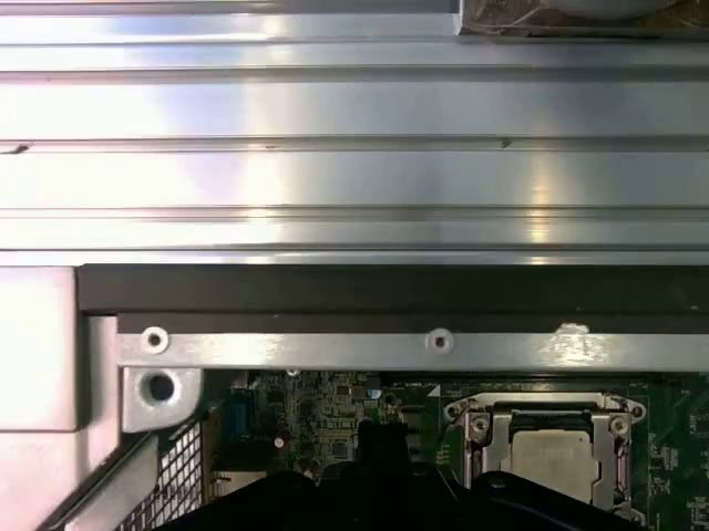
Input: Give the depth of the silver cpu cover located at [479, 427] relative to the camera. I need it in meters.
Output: 0.221 m.
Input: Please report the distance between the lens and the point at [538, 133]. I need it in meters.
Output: 0.251 m.
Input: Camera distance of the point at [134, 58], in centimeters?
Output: 25.0 cm.
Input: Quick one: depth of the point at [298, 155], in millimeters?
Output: 252 mm.
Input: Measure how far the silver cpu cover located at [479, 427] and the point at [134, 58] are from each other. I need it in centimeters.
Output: 27.8 cm.
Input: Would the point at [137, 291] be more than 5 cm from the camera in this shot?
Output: Yep.
